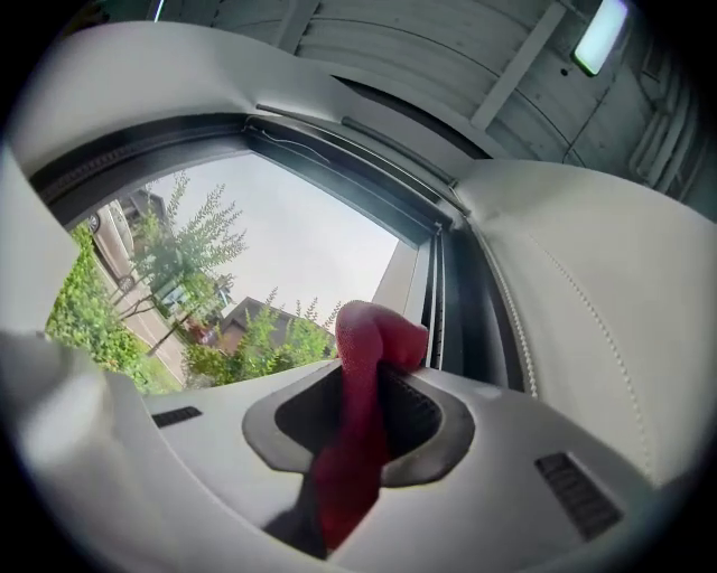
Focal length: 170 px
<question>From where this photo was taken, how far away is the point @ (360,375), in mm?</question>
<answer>90</answer>
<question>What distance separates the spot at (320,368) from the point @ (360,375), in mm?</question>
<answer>23</answer>
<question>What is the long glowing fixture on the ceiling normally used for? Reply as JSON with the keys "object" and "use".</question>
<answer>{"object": "ceiling light", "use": "lighting up the space below"}</answer>
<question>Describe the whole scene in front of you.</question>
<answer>A wide, rounded view shows a dark-framed opening with leafy greenery, a pale sky and what looks like a building outside. A curved red object rises from a dark-rimmed hole in a pale grey surface in front. Smooth whitish surfaces surround the opening, and a ceiling with beams and a bright light is above.</answer>
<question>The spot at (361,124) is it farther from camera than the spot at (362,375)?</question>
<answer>yes</answer>
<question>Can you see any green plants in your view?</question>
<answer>Yes, there are.</answer>
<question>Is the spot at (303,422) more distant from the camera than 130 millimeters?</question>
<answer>no</answer>
